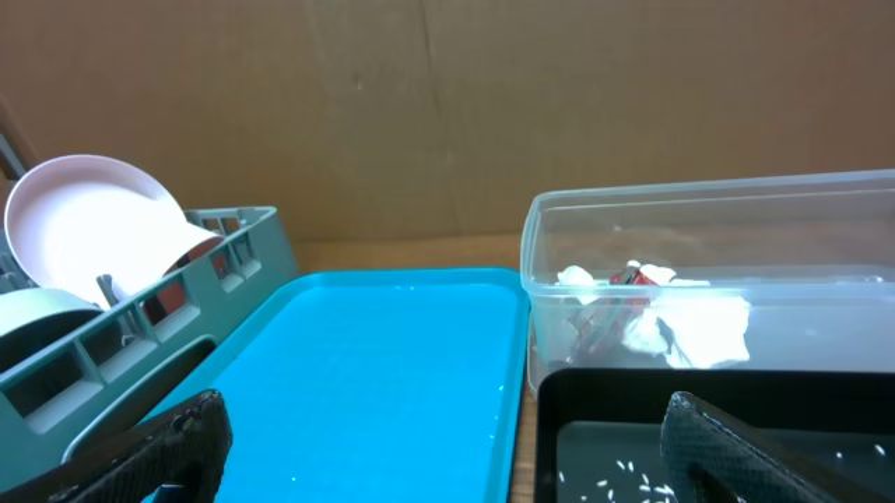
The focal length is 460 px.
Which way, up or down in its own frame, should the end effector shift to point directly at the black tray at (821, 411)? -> Down.
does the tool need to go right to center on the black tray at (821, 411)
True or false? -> True.
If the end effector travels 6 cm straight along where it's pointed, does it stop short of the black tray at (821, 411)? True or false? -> True.
